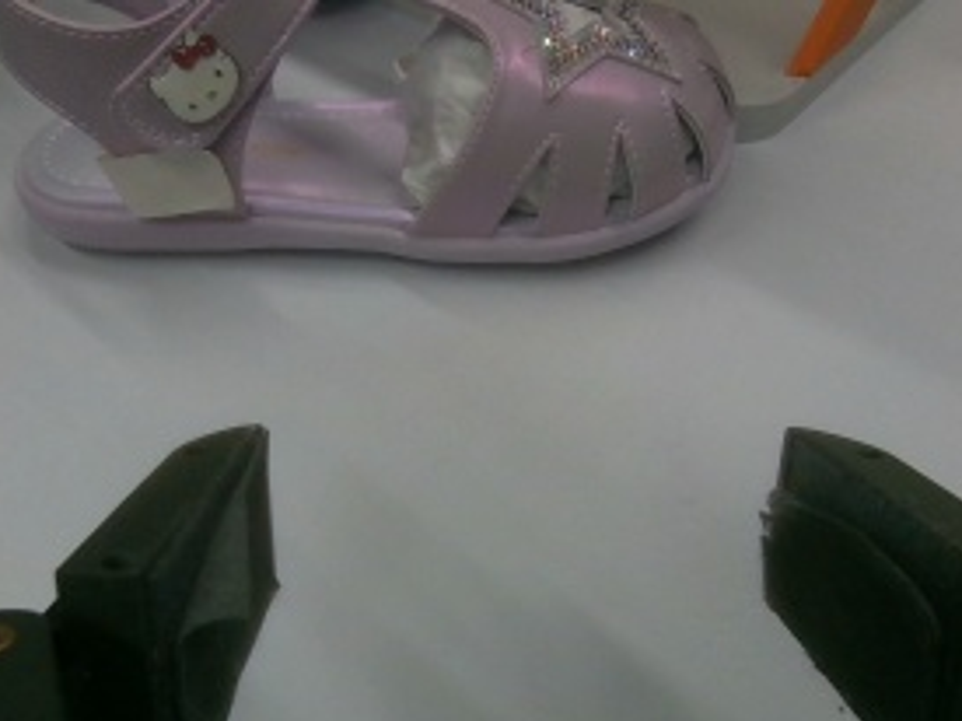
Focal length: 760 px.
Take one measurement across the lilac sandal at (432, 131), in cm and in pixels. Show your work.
Actual size ≈ 16.8 cm
Opposite edges: (47, 131), (732, 131)
Size in pixels = 732 - 47 = 685 px
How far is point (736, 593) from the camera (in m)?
0.135
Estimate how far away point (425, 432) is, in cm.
15.6
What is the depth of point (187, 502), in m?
0.075
